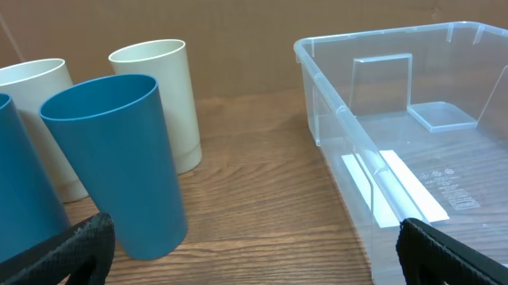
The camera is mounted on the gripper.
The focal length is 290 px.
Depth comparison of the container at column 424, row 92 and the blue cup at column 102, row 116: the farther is the container.
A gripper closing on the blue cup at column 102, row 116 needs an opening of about 0.076 m.
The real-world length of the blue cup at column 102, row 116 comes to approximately 0.178 m.
